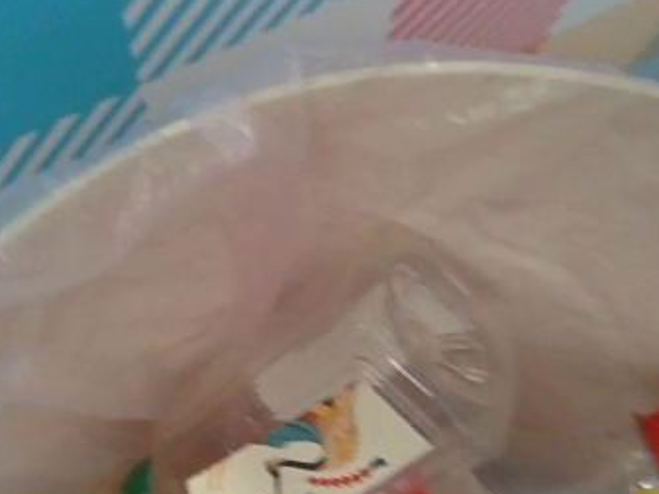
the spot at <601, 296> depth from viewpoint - 233 millimeters
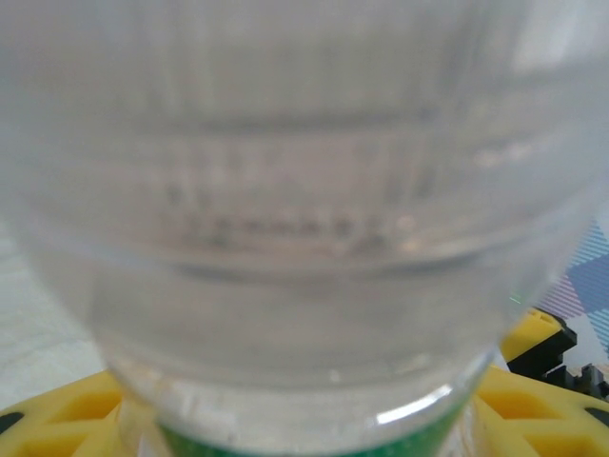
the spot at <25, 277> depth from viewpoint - 385 millimeters
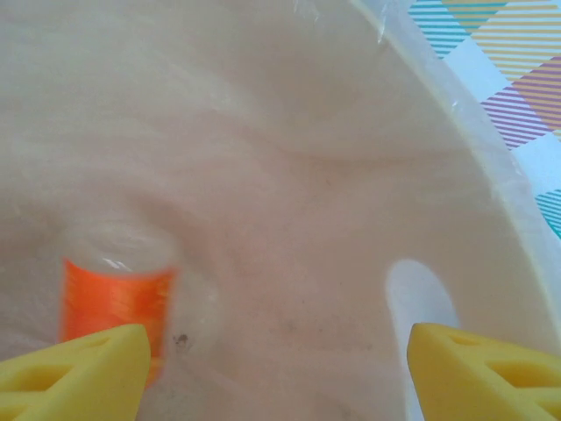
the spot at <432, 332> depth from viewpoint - 81 millimeters
